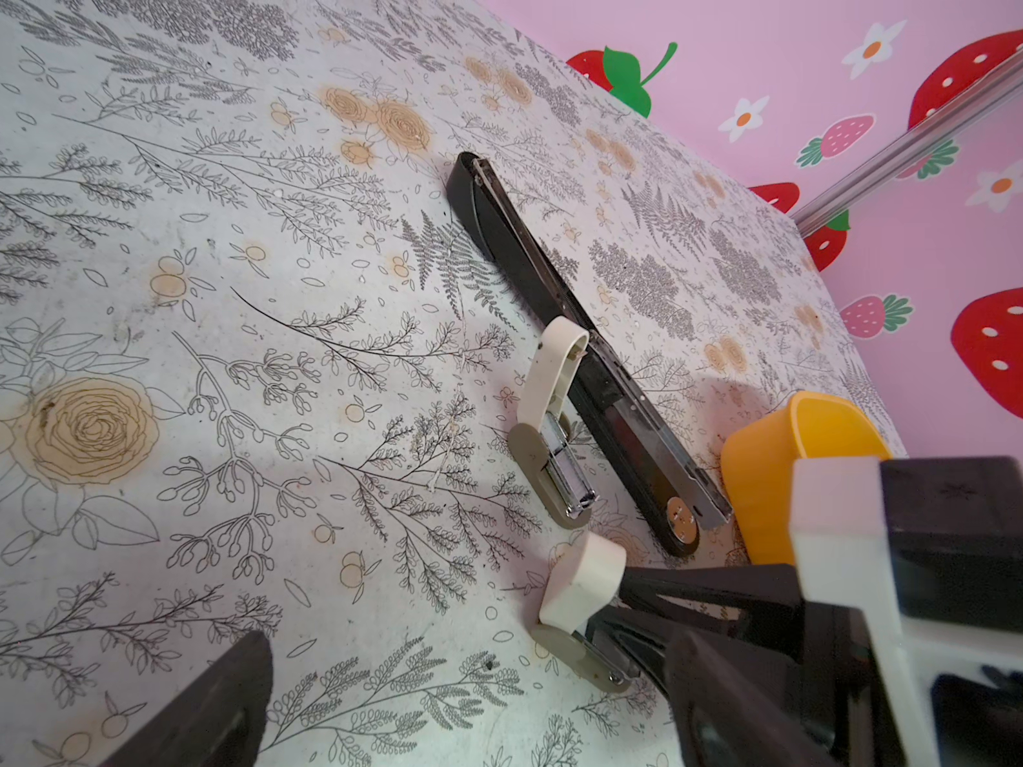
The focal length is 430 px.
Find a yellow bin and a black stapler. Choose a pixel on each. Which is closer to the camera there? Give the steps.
Yellow bin: at (820, 426), depth ≈ 36.7 cm
Black stapler: at (673, 490), depth ≈ 29.4 cm
Comparison: 29.4 < 36.7
Closer to the camera: black stapler
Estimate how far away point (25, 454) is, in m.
0.15
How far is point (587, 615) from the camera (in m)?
0.18
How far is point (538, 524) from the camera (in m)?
0.24
